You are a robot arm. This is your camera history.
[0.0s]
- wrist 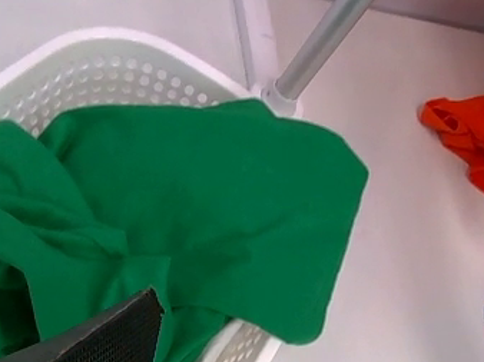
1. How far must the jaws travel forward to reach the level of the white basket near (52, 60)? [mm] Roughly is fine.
252
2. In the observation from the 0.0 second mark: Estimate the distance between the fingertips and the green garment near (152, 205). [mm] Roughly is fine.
223
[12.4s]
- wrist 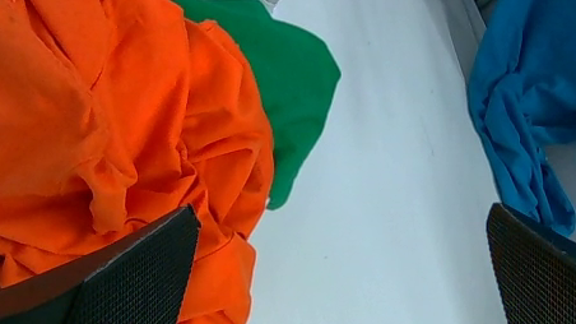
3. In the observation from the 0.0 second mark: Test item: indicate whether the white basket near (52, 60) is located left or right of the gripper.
left
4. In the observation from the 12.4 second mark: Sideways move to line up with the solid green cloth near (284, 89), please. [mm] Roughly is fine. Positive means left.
46
